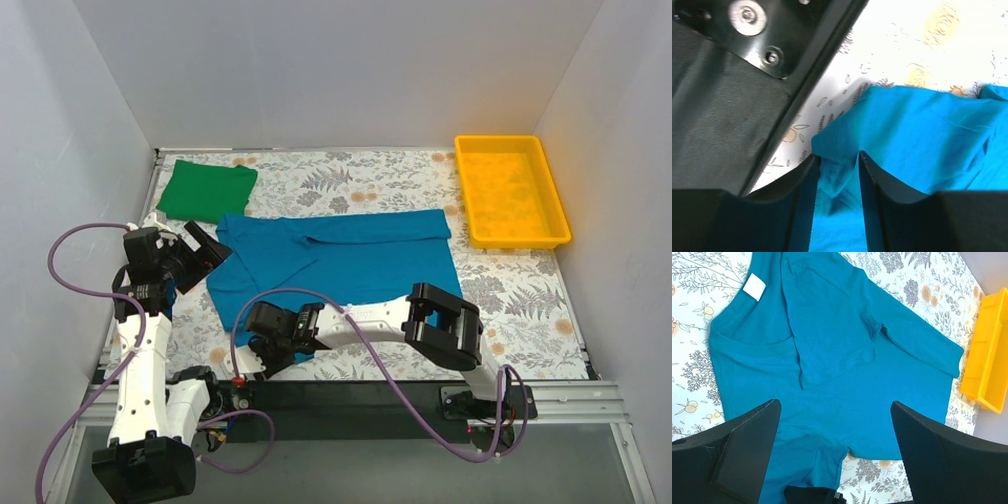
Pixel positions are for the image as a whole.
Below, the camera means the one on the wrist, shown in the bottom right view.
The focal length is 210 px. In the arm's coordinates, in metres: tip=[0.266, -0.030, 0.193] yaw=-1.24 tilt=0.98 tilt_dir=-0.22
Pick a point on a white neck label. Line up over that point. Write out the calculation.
White neck label: at (754, 287)
Spot straight below the gripper: (759, 383)
Error right in the picture ≈ -0.005 m
Error up in the picture ≈ 0.127 m
Picture right, in the arm's axes = (cos(yaw), sin(yaw)) = (cos(-1.24), sin(-1.24)) = (0.325, -0.946)
Picture up, in the arm's axes = (-sin(yaw), cos(yaw)) = (0.946, 0.325)
Move = error right × picture right + error up × picture up = -0.005 × (0.325, -0.946) + 0.127 × (0.946, 0.325) = (0.119, 0.046) m
Target = tip + move = (0.266, -0.030) + (0.119, 0.046) = (0.385, 0.016) m
Length of the move = √(0.119² + 0.046²) = 0.128 m
Already lined up (within 0.02 m)? 0.128 ≥ 0.02, so no
